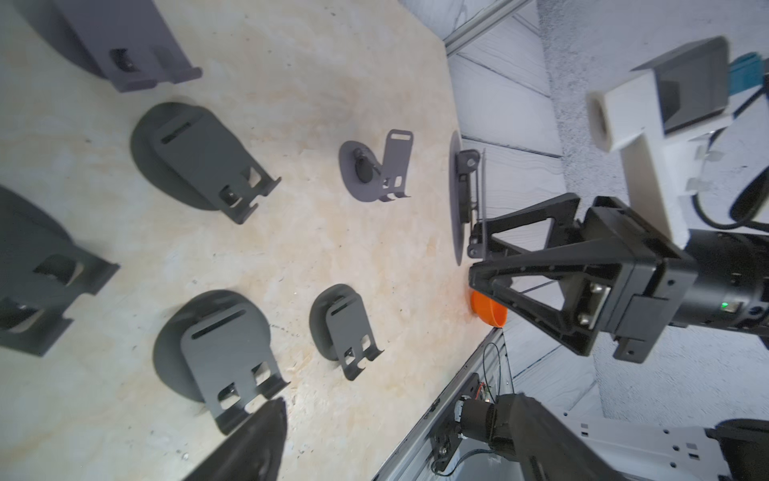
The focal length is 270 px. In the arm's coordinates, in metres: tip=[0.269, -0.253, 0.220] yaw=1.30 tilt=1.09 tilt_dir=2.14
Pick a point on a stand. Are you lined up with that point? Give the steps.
Stand: pixel (457, 195)
Where the gripper would land if lowered straight down: (206, 366)
Offset right in the image ~ 0.072 m
Offset up in the image ~ 0.104 m
Image right, in the arm's axes = (cos(yaw), sin(yaw)) = (cos(1.30), sin(1.30)) = (0.267, 0.964)
Image up, in the arm's axes = (-sin(yaw), cos(yaw)) = (-0.964, 0.267)
Move = offset right * image right + offset up * image up = 0.072 * (0.267, 0.964) + 0.104 * (-0.964, 0.267) = (-0.081, 0.097) m
Goal = tip + move = (0.269, -0.253) + (-0.081, 0.097) = (0.188, -0.156) m
Distance to move = sqrt((-0.081)**2 + 0.097**2) = 0.126 m
Lined up (within 0.02 m)? 0.126 >= 0.02, so no
